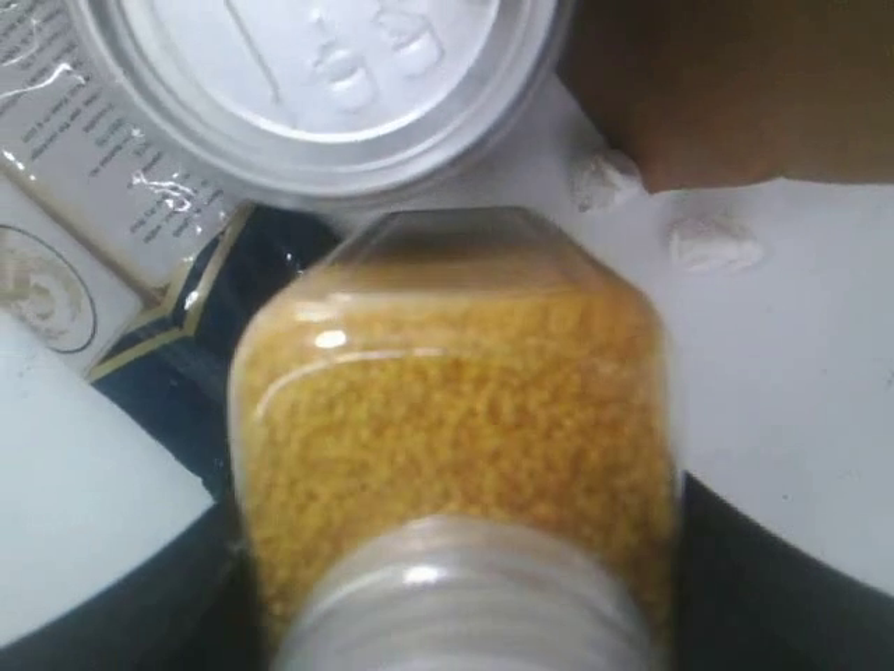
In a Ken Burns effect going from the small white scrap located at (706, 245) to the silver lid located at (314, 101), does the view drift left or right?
left
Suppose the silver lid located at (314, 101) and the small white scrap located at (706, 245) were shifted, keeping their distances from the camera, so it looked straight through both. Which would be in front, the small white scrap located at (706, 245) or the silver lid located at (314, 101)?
the silver lid
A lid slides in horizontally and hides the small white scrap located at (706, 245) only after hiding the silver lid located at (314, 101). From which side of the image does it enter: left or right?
left
